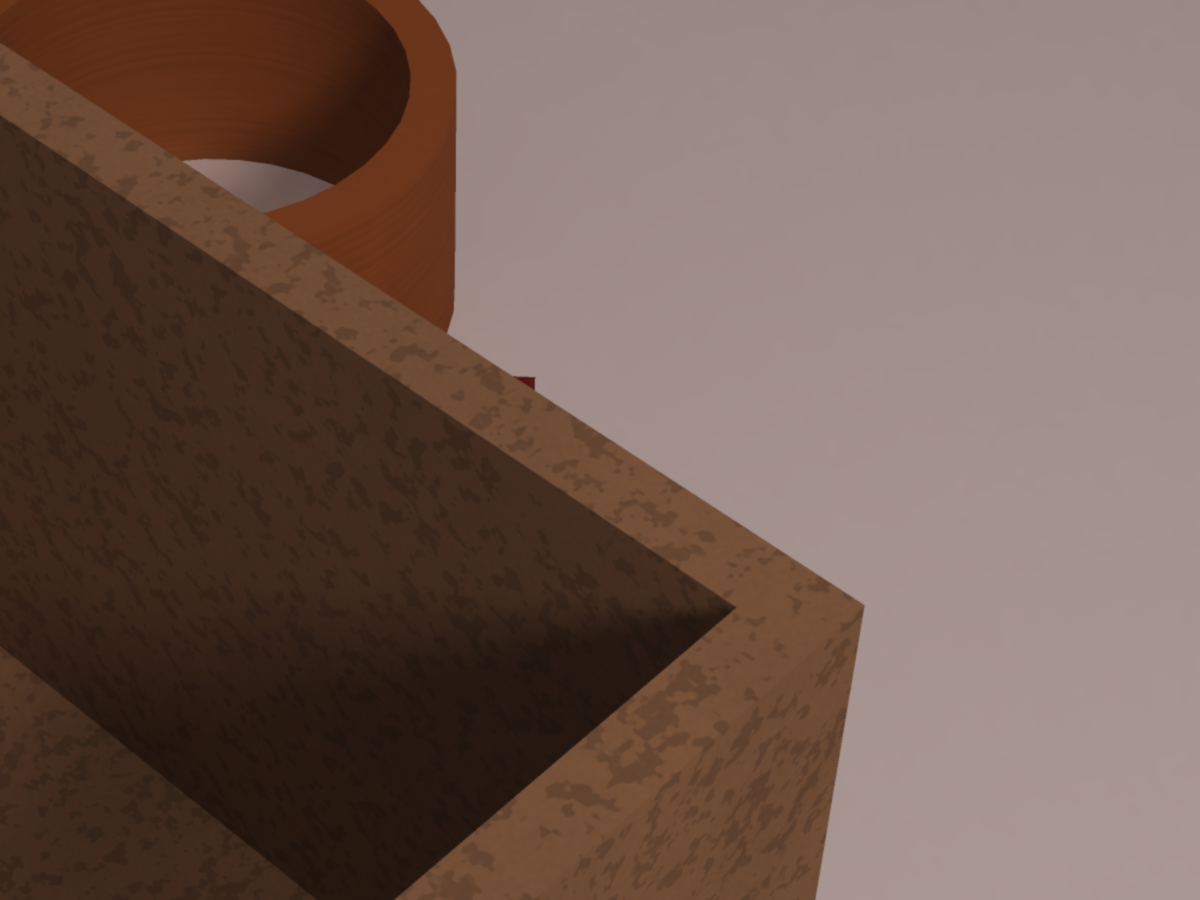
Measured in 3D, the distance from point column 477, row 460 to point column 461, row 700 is 4 cm.
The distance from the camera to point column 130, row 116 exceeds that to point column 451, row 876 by 25 cm.
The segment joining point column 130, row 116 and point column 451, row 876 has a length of 28 cm.
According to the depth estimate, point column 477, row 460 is 31 cm from the camera.
